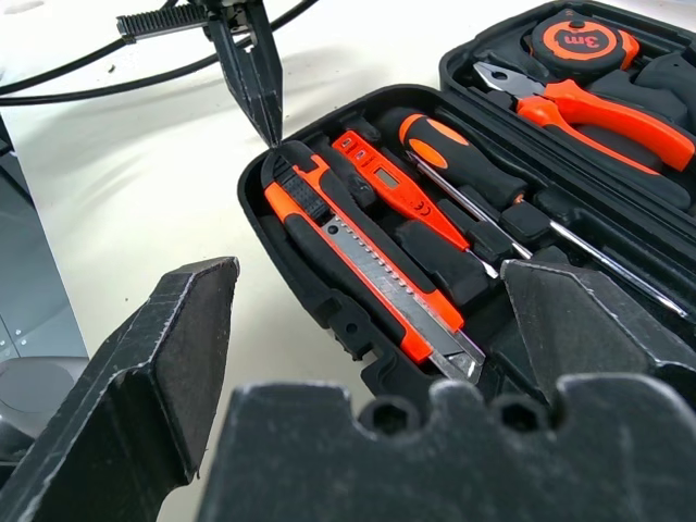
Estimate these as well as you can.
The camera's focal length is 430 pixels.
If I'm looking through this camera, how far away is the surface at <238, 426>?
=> 0.048 metres
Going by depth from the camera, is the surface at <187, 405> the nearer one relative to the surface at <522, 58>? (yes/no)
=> Yes
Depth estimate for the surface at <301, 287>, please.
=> 0.197 metres
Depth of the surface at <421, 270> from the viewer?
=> 0.195 metres
